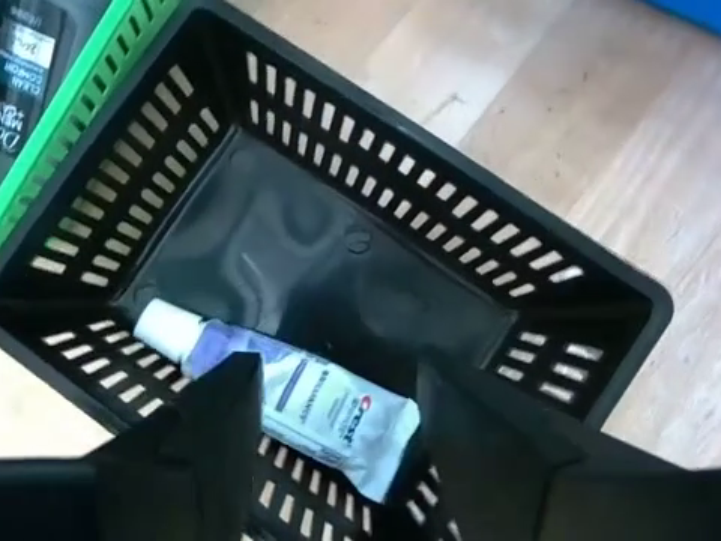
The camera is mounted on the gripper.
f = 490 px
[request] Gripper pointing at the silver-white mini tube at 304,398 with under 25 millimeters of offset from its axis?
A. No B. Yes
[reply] A.
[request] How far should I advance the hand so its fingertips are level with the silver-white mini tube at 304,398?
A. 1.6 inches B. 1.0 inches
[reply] A.
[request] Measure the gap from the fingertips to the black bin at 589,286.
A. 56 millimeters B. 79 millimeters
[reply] B.
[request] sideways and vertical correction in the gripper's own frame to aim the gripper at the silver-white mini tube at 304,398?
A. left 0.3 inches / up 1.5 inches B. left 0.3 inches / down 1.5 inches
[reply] B.
